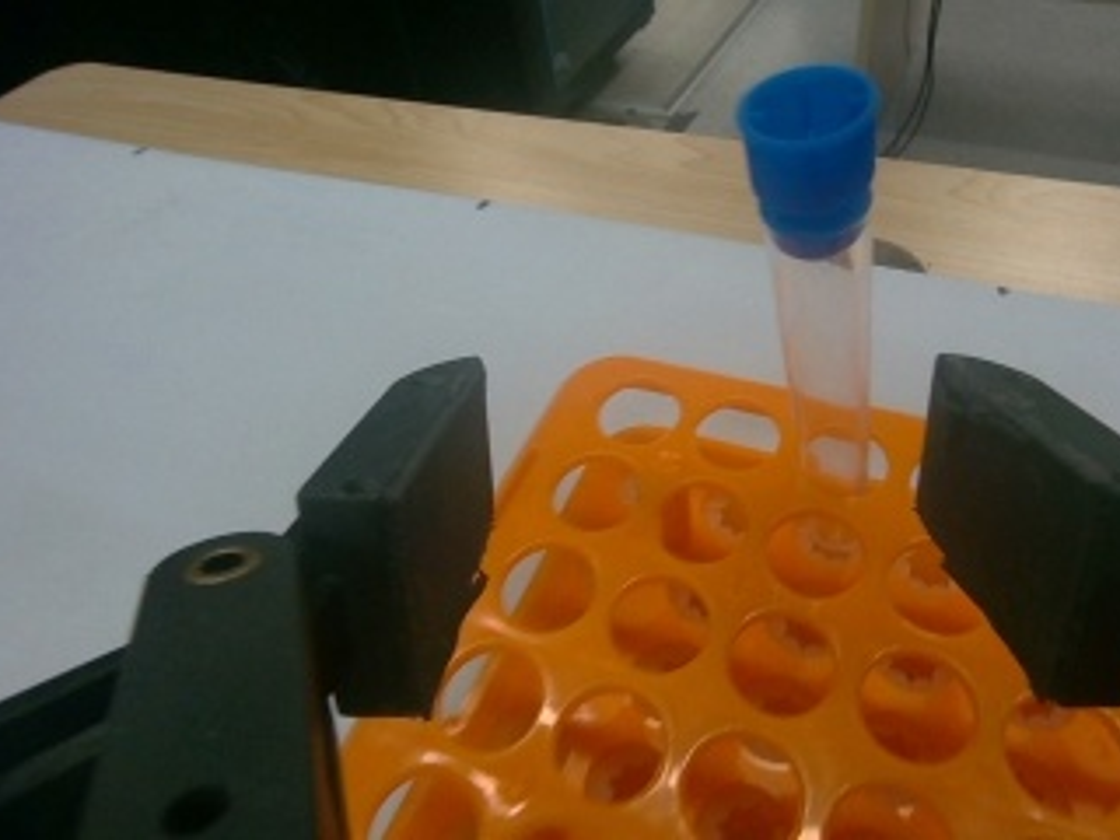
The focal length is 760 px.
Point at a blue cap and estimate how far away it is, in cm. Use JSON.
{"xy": [806, 113], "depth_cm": 9.1}
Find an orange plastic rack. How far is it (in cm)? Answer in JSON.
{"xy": [733, 673], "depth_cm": 13.0}
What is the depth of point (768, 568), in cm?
14.1
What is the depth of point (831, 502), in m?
0.149
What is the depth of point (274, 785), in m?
0.047
